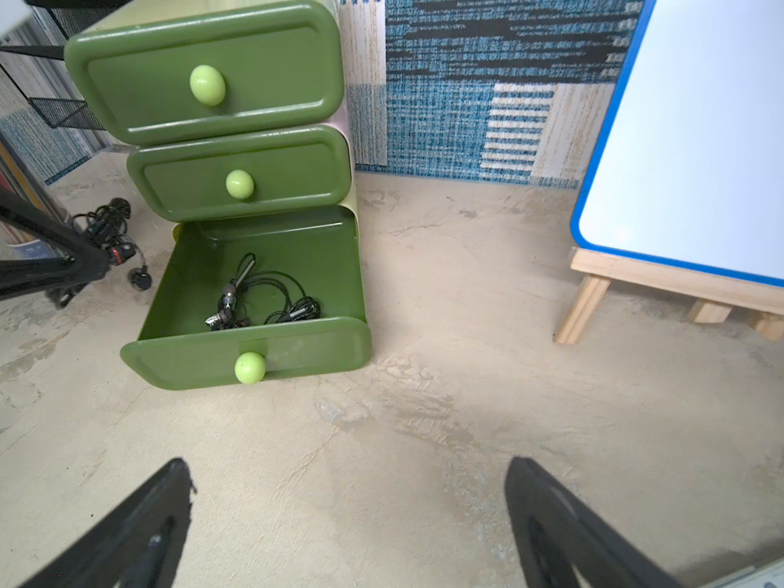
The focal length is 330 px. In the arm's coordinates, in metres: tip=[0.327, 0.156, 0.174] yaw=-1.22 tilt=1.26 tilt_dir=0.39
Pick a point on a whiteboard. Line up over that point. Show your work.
Whiteboard: pixel (725, 127)
Where the gripper would land: (377, 575)
Error right in the picture ≈ 0.224 m
Error up in the picture ≈ 0.176 m
Picture right, in the arm's axes = (cos(yaw), sin(yaw)) = (cos(-1.22), sin(-1.22)) = (0.344, -0.939)
Picture up, in the arm's axes = (-sin(yaw), cos(yaw)) = (0.939, 0.344)
Move = error right × picture right + error up × picture up = 0.224 × (0.344, -0.939) + 0.176 × (0.939, 0.344) = (0.242, -0.150) m
Goal = tip + move = (0.327, 0.156) + (0.242, -0.150) = (0.569, 0.006) m
Length of the move = √(0.242² + (-0.150)²) = 0.285 m
Lined up before moving (within 0.02 m)? 0.285 ≥ 0.02, so no
